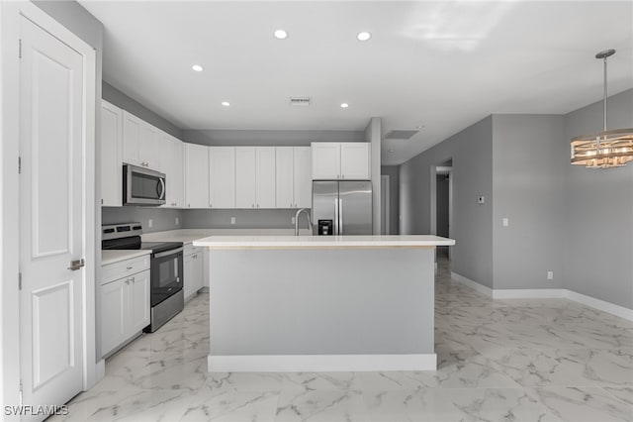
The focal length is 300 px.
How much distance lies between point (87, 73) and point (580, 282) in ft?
20.1

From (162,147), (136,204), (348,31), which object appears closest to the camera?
(348,31)

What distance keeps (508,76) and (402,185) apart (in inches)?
243

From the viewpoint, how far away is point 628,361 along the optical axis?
2.62 meters

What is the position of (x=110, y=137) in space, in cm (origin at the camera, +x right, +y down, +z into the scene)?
(-204, -73, 301)

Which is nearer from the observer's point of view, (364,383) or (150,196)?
(364,383)

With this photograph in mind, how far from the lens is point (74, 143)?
2.05 meters

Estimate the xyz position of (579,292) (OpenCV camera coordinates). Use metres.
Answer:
(3.75, 1.17, 4.34)

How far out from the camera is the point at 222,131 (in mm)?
5359

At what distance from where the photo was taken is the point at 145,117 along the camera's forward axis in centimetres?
421

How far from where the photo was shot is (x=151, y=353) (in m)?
2.79

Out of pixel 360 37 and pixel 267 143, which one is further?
pixel 267 143

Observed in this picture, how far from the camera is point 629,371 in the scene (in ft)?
7.98

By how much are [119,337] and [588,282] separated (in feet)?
18.7

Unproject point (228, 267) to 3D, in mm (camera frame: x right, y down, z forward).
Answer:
(-710, 461, 2465)

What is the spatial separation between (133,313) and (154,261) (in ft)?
1.86

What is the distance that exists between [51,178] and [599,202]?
18.9ft

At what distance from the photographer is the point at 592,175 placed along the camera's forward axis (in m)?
4.07

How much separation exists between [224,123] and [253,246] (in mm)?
3328

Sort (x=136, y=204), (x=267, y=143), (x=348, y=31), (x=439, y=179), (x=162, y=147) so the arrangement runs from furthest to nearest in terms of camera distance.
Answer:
(x=439, y=179), (x=267, y=143), (x=162, y=147), (x=136, y=204), (x=348, y=31)

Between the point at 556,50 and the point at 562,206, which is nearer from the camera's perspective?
the point at 556,50

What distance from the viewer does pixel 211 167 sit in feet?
16.6

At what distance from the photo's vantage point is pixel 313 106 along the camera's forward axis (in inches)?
162
